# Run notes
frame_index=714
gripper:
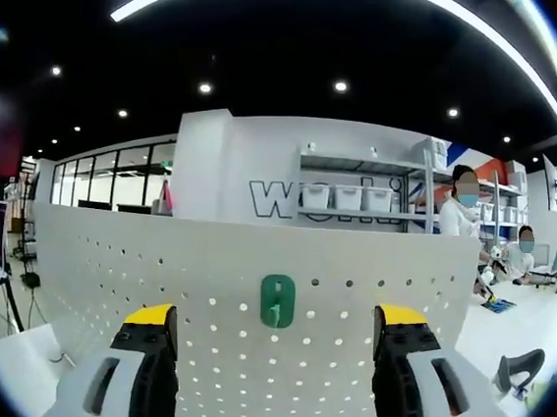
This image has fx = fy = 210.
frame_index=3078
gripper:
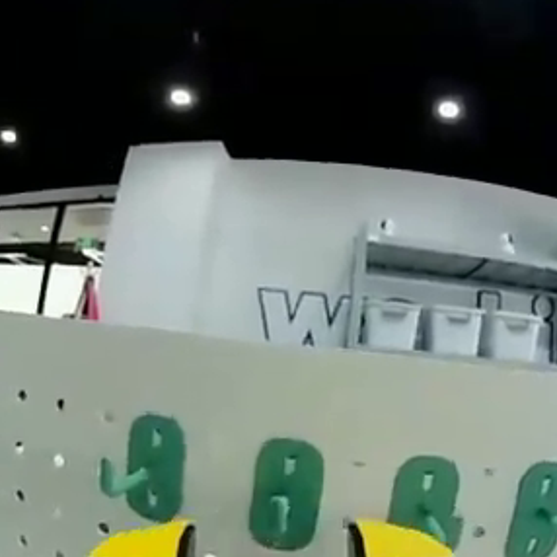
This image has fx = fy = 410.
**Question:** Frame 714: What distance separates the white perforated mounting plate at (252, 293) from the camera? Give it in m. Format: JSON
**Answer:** {"estimate_m": 0.147}

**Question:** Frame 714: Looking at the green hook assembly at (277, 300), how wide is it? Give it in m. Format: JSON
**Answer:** {"estimate_m": 0.026}

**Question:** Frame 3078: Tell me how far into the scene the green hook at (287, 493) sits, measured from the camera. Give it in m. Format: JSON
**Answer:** {"estimate_m": 0.145}

